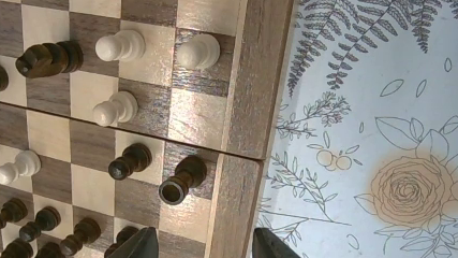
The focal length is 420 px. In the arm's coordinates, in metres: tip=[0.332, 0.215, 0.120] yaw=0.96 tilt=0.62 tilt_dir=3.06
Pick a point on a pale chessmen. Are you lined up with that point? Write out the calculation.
Pale chessmen: at (120, 108)
Where the gripper would land if lowered straight down: (256, 170)
Error right in the image ≈ -0.069 m
Error up in the image ≈ 0.032 m
Image right, in the arm's axes = (cos(yaw), sin(yaw)) = (cos(0.96), sin(0.96)) = (0.574, 0.819)
Image up, in the arm's axes = (-sin(yaw), cos(yaw)) = (-0.819, 0.574)
Move = error right × image right + error up × image up = -0.069 × (0.574, 0.819) + 0.032 × (-0.819, 0.574) = (-0.066, -0.038) m
Target = tip + move = (0.332, 0.215) + (-0.066, -0.038) = (0.266, 0.177) m
Length of the move = √((-0.066)² + (-0.038)²) = 0.076 m
Lined up (within 0.02 m)? 0.076 ≥ 0.02, so no
